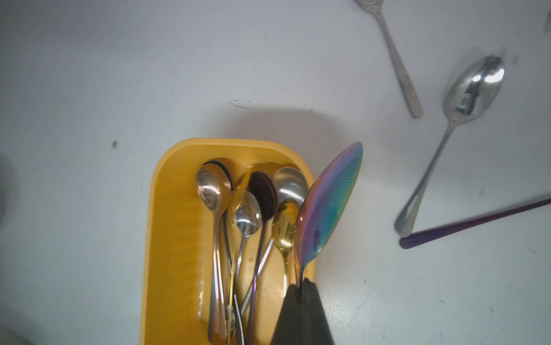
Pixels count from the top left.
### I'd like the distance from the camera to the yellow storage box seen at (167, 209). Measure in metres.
~0.198 metres

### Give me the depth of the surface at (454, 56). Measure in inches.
~7.6 inches

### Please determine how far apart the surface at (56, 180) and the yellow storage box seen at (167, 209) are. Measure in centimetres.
~26.3 centimetres

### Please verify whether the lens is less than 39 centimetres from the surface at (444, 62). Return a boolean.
True

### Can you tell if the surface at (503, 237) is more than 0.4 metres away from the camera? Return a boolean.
False

